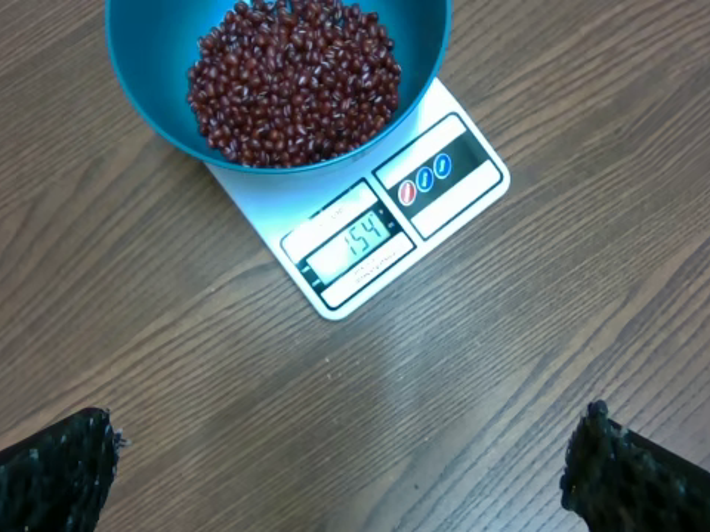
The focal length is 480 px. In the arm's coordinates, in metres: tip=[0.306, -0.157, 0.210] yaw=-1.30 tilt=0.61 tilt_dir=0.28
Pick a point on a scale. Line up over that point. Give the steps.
Scale: pixel (391, 222)
Going straight down, the gripper lands at: (349, 370)
Error right in the image ≈ 0.026 m
Error up in the image ≈ 0.093 m
Image right, in the arm's axes = (cos(yaw), sin(yaw)) = (cos(-1.30), sin(-1.30)) = (0.267, -0.964)
Image up, in the arm's axes = (-sin(yaw), cos(yaw)) = (0.964, 0.267)
Move = error right × image right + error up × image up = 0.026 × (0.267, -0.964) + 0.093 × (0.964, 0.267) = (0.097, 0.000) m
New position = tip + move = (0.306, -0.157) + (0.097, 0.000) = (0.403, -0.157) m
Length of the move = √(0.097² + 0.000²) = 0.097 m
Lined up to begin with (within 0.02 m)? 0.097 ≥ 0.02, so no
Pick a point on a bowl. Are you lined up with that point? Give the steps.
Bowl: pixel (156, 89)
Going straight down, the gripper lands at: (349, 370)
Error right in the image ≈ -0.105 m
Error up in the image ≈ 0.149 m
Image right, in the arm's axes = (cos(yaw), sin(yaw)) = (cos(-1.30), sin(-1.30)) = (0.267, -0.964)
Image up, in the arm's axes = (-sin(yaw), cos(yaw)) = (0.964, 0.267)
Move = error right × image right + error up × image up = -0.105 × (0.267, -0.964) + 0.149 × (0.964, 0.267) = (0.116, 0.141) m
New position = tip + move = (0.306, -0.157) + (0.116, 0.141) = (0.422, -0.016) m
Length of the move = √(0.116² + 0.141²) = 0.183 m
Lined up (within 0.02 m)? 0.183 ≥ 0.02, so no
